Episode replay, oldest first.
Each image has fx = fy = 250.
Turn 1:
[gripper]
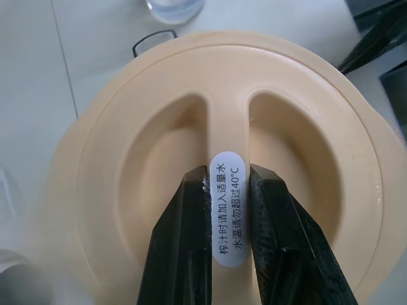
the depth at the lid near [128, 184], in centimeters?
Approximately 10.5 cm.
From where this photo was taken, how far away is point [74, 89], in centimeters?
Close to 34.7 cm.
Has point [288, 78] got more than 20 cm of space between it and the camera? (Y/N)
N
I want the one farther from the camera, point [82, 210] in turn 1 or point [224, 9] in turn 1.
It would be point [224, 9] in turn 1.
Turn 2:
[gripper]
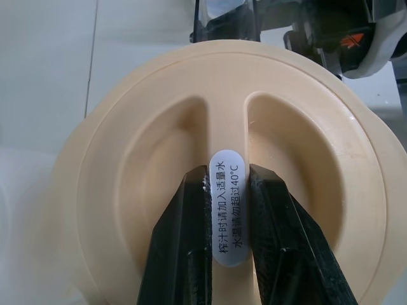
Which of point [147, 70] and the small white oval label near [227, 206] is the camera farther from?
Farther: point [147, 70]
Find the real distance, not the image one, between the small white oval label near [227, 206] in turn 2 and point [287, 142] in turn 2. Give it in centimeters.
Roughly 4.5 cm.
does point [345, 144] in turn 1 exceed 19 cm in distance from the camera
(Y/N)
N
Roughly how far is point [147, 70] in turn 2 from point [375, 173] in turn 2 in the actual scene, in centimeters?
10.0 cm
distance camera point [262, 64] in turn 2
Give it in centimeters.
Somewhere near 10.6 cm.
